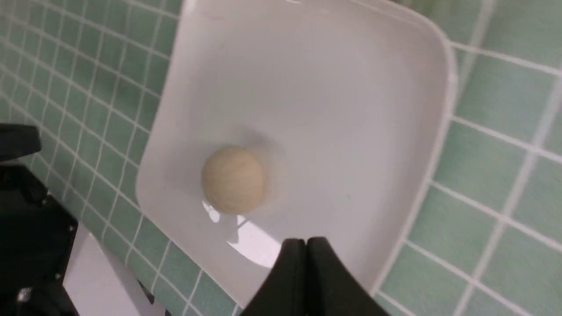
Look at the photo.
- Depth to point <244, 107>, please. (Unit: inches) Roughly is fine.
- 14 in
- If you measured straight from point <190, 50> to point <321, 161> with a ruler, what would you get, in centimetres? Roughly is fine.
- 18 cm
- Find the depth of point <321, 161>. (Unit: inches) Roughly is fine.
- 12 in
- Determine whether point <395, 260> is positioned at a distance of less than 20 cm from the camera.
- Nope
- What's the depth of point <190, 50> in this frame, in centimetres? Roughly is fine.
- 38 cm
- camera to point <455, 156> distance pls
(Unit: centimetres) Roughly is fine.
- 25 cm
